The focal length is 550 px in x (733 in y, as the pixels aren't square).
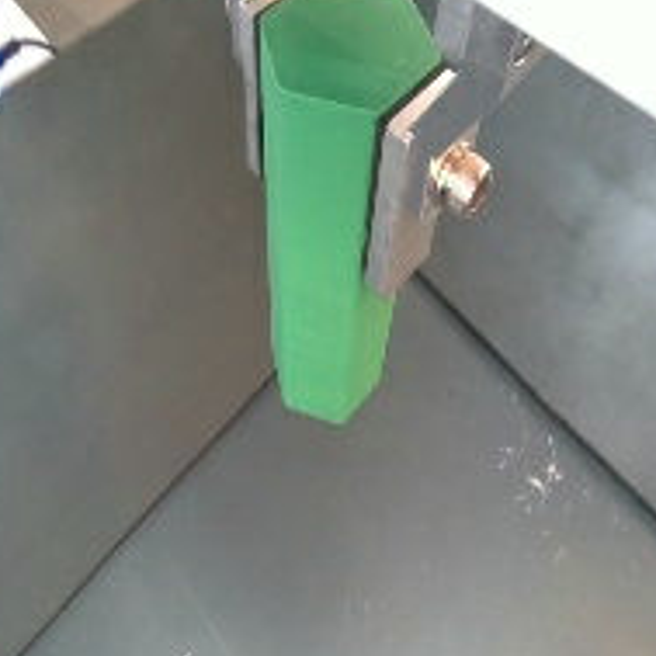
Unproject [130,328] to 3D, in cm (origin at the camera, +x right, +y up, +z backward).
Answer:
(-12.4, 0.0, -33.4)

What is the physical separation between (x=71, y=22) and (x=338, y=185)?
27.57 inches

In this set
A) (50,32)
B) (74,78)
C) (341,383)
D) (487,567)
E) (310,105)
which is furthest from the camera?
(50,32)

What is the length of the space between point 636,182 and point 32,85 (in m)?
0.383

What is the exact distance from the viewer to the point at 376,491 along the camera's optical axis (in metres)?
0.380

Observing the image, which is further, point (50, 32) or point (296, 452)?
point (50, 32)

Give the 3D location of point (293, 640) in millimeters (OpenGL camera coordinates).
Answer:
(-22, -145, -338)

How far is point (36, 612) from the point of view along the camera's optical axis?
31.9 cm

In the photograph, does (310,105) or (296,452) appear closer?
(310,105)

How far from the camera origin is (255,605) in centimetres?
34.5

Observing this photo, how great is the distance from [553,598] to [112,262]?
1.058 feet

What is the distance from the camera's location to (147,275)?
1.104ft

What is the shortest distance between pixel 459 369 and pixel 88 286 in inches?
10.58

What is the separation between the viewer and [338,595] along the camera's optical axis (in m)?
0.351

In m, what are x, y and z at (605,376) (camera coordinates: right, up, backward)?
(0.193, -0.025, -0.389)

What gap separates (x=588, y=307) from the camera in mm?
392

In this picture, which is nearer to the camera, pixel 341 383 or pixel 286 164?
pixel 286 164

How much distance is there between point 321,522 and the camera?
0.368m

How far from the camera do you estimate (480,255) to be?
425 mm

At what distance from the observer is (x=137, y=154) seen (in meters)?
0.325

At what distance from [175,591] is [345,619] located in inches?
4.28

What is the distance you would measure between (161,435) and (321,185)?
0.867ft

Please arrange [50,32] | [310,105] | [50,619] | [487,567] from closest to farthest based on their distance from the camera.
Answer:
[310,105] → [50,619] → [487,567] → [50,32]
